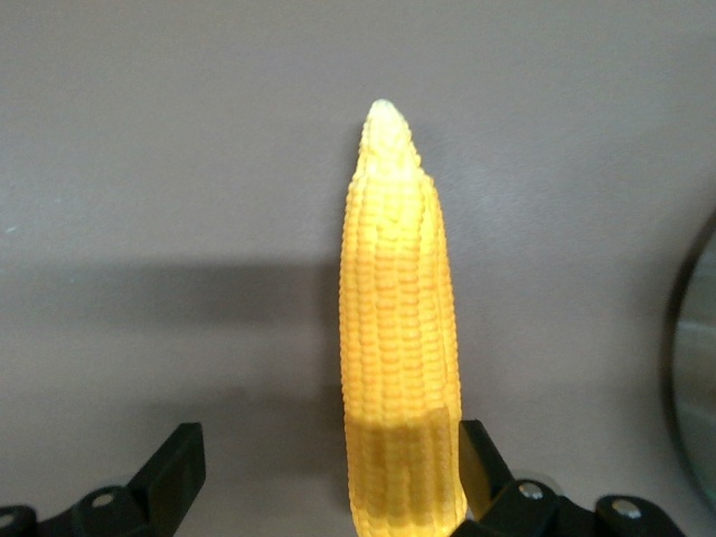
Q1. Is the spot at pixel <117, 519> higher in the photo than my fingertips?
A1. No.

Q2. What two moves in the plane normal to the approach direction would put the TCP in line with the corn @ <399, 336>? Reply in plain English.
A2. To point right at the corn @ <399, 336>, I need to shift 1.0 inches to the right and 1.5 inches up.

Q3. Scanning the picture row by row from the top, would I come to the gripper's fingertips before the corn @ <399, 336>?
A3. No.

